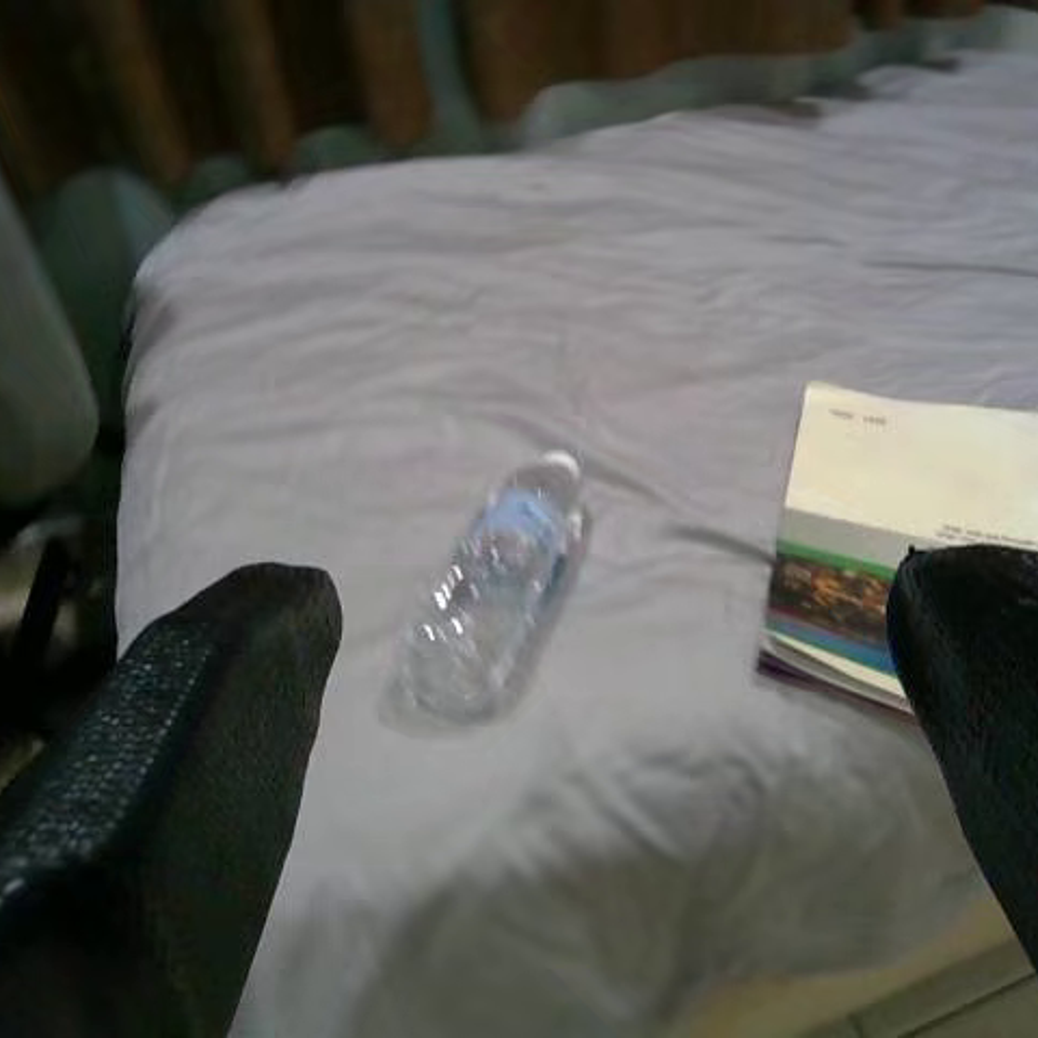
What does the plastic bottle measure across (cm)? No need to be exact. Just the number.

7

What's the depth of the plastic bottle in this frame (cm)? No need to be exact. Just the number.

49

